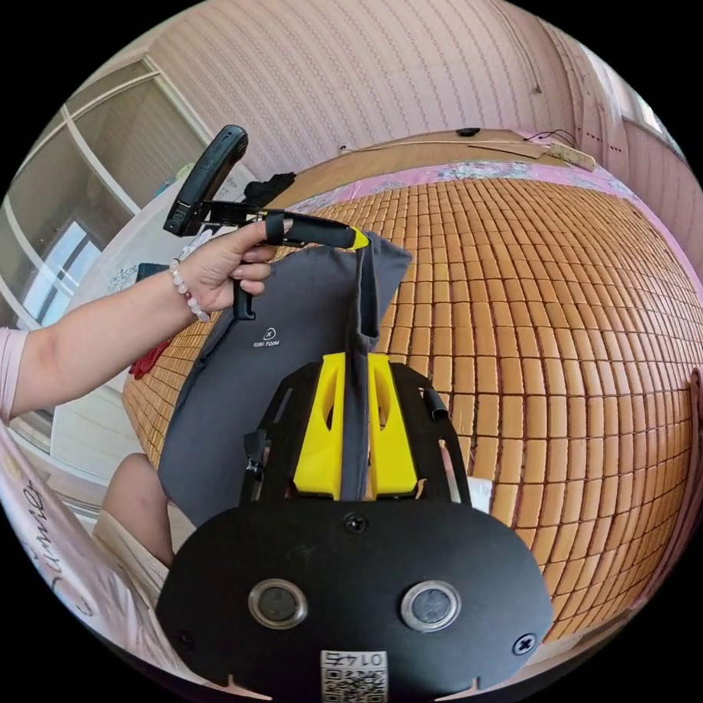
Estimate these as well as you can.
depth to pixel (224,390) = 0.297 m.
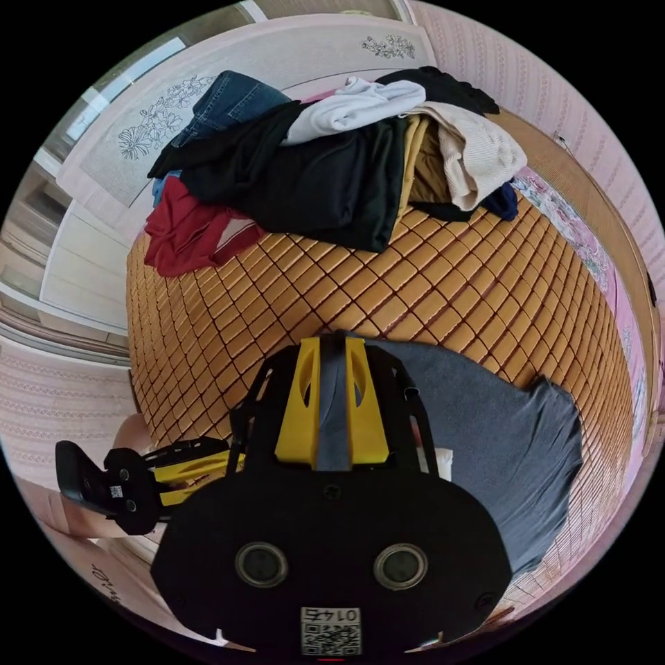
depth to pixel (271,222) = 0.208 m.
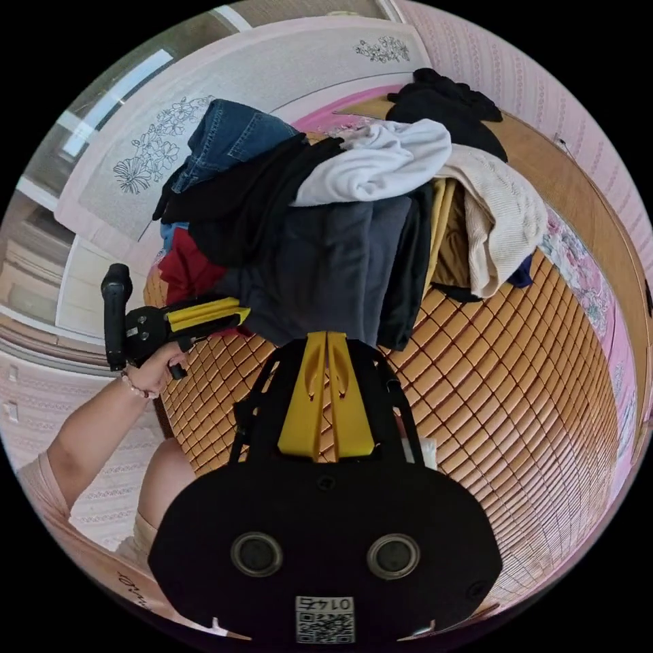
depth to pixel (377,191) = 0.139 m.
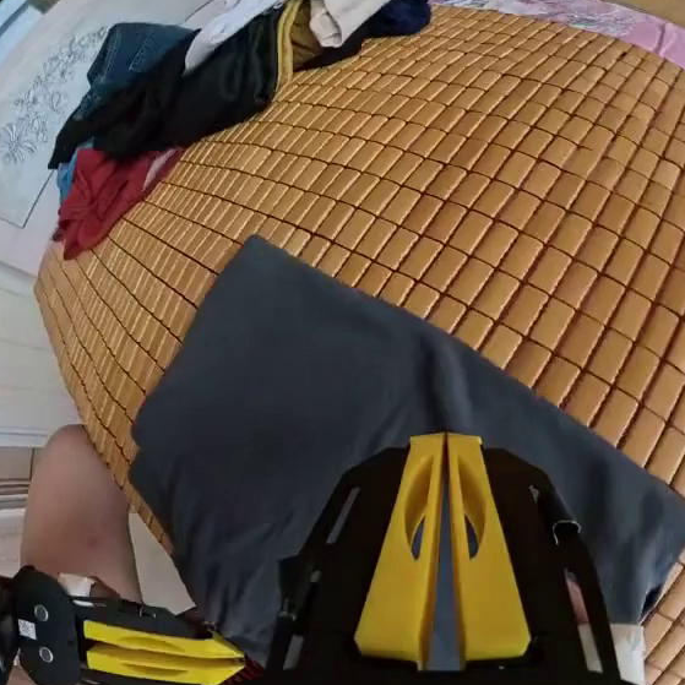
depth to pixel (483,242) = 0.234 m.
